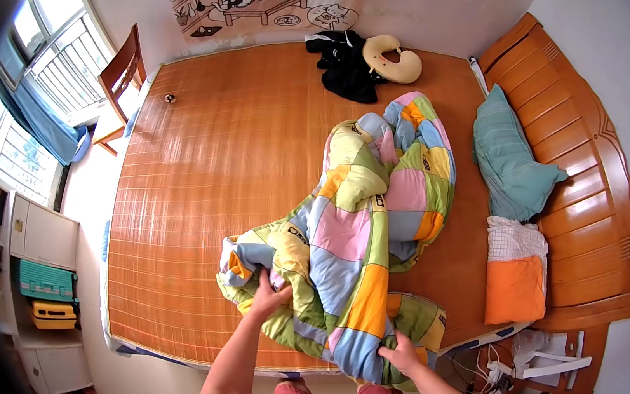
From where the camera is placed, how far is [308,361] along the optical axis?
2.164 ft

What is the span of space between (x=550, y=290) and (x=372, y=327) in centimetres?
95.6

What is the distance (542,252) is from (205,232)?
132.2cm

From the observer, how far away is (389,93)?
39.57 inches

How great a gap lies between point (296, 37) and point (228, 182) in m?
0.822

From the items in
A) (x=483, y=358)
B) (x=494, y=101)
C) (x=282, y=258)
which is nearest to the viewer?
(x=282, y=258)

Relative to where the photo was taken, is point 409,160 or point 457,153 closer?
point 409,160

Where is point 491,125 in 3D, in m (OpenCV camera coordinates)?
(0.794, -0.328, 0.836)

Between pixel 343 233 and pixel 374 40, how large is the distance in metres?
0.998

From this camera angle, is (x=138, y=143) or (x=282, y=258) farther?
(x=138, y=143)

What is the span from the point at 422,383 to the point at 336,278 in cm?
30.3

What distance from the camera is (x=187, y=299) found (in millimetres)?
707

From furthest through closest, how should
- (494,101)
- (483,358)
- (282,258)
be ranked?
1. (494,101)
2. (483,358)
3. (282,258)

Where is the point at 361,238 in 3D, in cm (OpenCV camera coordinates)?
(11.2, 10.2, 57.0)

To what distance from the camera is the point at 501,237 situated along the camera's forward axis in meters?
0.696

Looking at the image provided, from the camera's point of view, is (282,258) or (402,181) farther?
(402,181)

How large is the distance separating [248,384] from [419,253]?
67.0cm

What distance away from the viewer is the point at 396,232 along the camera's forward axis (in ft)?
2.220

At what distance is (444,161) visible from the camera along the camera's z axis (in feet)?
2.562

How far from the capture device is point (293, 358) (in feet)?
2.165

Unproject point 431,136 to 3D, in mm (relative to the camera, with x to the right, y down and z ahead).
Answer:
(450, -237, 835)

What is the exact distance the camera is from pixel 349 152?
72.2cm

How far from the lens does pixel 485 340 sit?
2.100 ft
